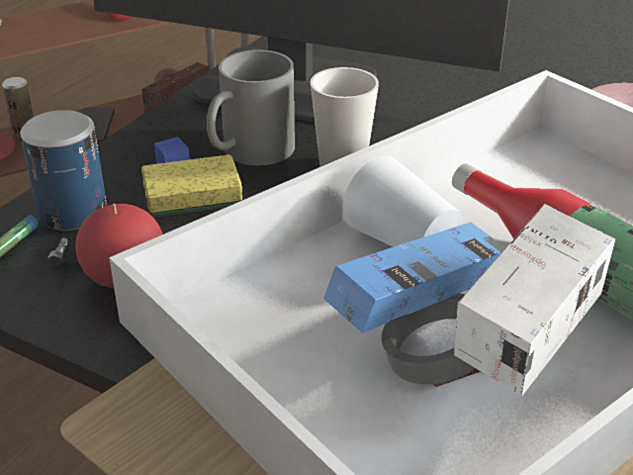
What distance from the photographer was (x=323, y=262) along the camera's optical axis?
930 mm

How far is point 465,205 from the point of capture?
1015 millimetres

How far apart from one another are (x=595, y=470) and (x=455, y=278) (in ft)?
0.647

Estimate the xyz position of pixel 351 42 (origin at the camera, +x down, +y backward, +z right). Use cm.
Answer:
(-25.1, -118.5, 4.5)

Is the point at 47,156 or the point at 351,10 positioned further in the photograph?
the point at 351,10

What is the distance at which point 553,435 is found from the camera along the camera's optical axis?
0.744m

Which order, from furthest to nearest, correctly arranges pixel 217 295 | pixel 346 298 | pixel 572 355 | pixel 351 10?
pixel 351 10 > pixel 217 295 > pixel 572 355 > pixel 346 298

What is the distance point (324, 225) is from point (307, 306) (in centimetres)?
12.8

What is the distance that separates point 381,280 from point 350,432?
0.126 metres

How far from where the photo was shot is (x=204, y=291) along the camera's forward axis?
893mm

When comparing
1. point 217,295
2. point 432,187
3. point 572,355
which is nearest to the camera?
point 572,355

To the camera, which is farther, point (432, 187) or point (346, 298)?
point (432, 187)

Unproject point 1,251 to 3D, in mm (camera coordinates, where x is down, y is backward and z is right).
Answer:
(15, -940, -322)

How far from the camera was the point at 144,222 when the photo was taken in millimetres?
877

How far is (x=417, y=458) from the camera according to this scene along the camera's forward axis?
28.53 inches

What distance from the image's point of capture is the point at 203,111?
120.4 centimetres

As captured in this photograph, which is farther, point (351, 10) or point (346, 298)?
point (351, 10)

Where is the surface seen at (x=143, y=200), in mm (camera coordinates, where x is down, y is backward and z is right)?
(-42, -1033, -194)

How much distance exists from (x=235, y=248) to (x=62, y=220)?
20.2 cm

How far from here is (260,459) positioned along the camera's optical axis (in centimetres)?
71.7

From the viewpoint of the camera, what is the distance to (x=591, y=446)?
2.167 feet

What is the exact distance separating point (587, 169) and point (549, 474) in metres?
0.529

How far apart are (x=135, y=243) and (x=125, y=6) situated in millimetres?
534
